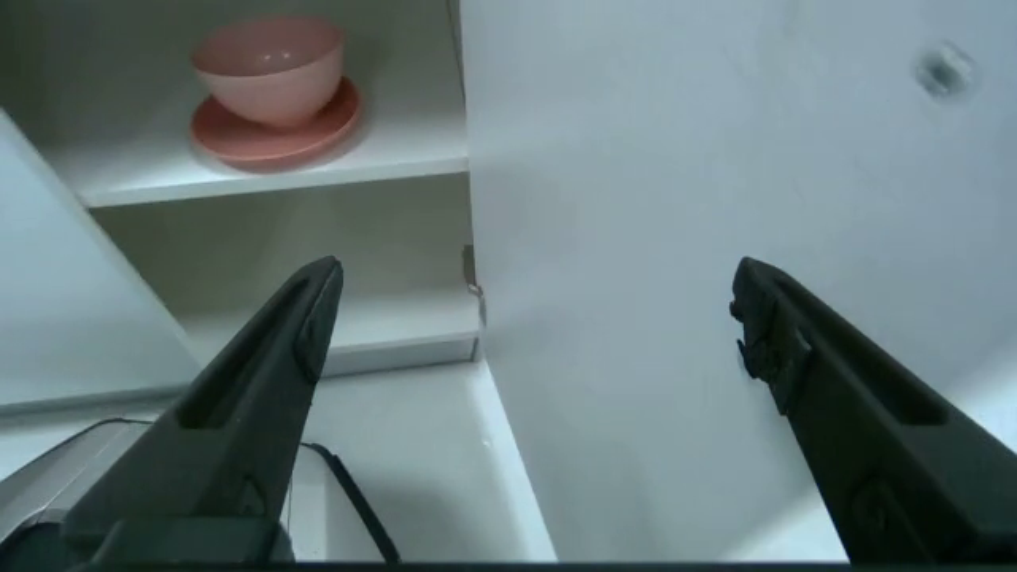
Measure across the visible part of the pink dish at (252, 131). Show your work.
True size ~ 15.6 cm
Opposite edges: (194, 140), (358, 117)
Size in pixels = sqrt((358 - 194)**2 + (140 - 117)**2) = 166 px
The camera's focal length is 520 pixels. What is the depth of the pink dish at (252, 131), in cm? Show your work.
Depth = focal length * true size / size in pixels = 520 * 15.6 / 166 = 48.9 cm
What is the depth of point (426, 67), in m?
0.572
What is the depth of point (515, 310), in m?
0.499
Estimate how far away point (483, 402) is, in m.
0.768
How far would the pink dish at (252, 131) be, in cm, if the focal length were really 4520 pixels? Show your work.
Depth = focal length * true size / size in pixels = 4520 * 15.6 / 166 = 424.8 cm
